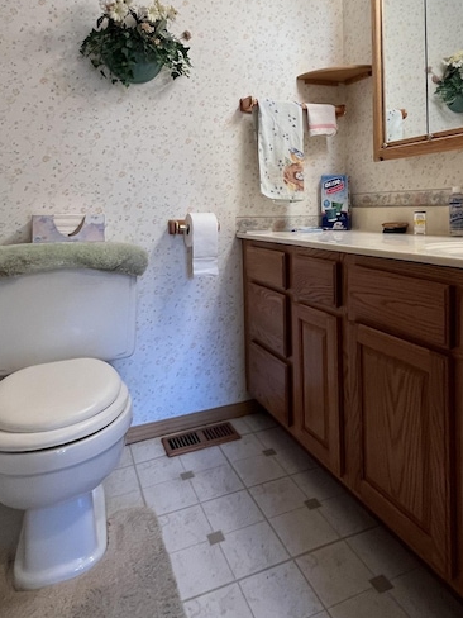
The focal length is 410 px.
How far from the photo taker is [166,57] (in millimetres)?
1403

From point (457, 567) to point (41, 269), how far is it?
1.37 metres

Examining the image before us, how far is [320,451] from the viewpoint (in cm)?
146

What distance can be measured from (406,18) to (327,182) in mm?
745

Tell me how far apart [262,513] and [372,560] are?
342 millimetres

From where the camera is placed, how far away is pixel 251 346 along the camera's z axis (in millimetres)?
1925

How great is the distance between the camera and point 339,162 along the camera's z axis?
6.26 feet

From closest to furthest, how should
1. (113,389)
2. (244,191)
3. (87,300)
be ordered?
(113,389) < (87,300) < (244,191)

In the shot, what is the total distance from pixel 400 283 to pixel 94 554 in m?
1.09

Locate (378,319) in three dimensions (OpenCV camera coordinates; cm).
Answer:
(38, 1, 108)

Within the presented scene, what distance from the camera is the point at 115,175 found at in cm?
160

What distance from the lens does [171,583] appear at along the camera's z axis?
1.24 metres

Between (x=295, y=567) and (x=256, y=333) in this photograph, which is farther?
(x=256, y=333)

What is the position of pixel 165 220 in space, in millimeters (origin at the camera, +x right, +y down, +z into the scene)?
(-274, -385, 1716)

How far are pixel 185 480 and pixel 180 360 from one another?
46 centimetres

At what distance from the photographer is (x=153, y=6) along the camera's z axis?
53.0 inches

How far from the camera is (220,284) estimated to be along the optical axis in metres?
1.89

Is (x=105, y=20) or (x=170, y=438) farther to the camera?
(x=170, y=438)

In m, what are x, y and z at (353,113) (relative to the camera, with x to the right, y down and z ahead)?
(0.59, -0.94, 1.81)

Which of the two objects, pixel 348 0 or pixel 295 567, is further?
pixel 348 0

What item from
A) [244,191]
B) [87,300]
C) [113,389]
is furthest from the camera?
[244,191]

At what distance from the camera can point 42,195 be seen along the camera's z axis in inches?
60.4

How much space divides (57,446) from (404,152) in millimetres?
1472
